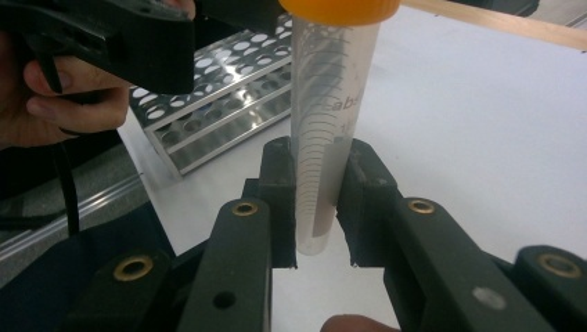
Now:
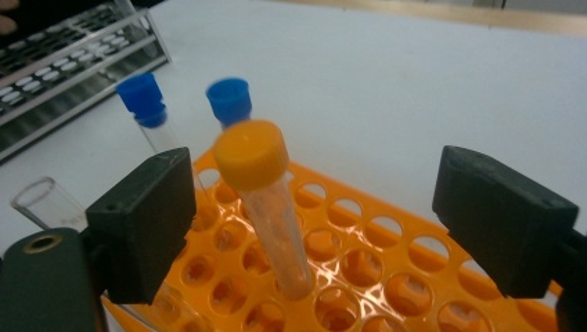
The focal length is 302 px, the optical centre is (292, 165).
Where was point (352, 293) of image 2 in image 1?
out of view
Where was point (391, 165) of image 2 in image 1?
out of view
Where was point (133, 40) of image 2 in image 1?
hidden
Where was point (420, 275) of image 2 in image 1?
out of view
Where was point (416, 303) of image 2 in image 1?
out of view
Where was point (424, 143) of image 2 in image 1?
out of view
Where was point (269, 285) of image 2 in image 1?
out of view
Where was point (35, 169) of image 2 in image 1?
[220, 195]
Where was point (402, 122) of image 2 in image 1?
out of view
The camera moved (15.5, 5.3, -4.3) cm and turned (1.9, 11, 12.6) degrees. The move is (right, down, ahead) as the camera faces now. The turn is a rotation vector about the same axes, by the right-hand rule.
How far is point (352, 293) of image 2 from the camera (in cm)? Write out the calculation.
Same point in image 1: out of view, so can't triangulate
Depth by eye ~ 13.4 cm
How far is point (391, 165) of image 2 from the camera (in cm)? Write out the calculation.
Same point in image 1: out of view, so can't triangulate
Depth by eye ~ 24.1 cm
